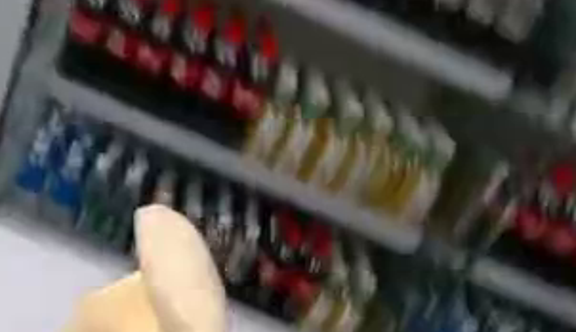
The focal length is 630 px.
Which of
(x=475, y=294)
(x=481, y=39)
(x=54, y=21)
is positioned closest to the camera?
(x=54, y=21)

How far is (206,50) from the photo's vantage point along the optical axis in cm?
131.3

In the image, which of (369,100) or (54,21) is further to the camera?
(369,100)

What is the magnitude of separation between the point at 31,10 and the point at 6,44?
785 mm

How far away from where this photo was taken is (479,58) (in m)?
1.426

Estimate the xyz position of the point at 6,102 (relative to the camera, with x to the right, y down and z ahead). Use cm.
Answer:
(-55.0, -12.9, 117.1)

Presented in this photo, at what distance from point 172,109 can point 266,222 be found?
365 mm

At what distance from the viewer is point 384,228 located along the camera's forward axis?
1429 mm

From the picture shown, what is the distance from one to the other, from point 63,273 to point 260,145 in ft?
2.756

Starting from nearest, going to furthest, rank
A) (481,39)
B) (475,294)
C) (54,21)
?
(54,21)
(481,39)
(475,294)

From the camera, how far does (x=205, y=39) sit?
51.49 inches

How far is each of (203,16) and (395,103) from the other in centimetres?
59.5

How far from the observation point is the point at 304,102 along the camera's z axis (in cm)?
137.6

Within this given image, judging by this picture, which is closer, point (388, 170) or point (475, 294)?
point (388, 170)

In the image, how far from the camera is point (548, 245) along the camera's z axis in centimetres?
152.4

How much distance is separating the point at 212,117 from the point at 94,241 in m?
0.388

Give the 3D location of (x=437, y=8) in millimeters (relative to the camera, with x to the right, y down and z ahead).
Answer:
(290, -312, 1373)

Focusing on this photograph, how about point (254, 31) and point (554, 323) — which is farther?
point (554, 323)

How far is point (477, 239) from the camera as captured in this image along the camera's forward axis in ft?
4.476

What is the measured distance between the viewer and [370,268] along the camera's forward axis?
1.578 metres

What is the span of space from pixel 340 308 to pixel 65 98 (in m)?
0.785

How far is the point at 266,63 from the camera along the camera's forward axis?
52.80 inches

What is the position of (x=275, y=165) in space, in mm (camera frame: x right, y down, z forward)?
(-32, -1, 1390)
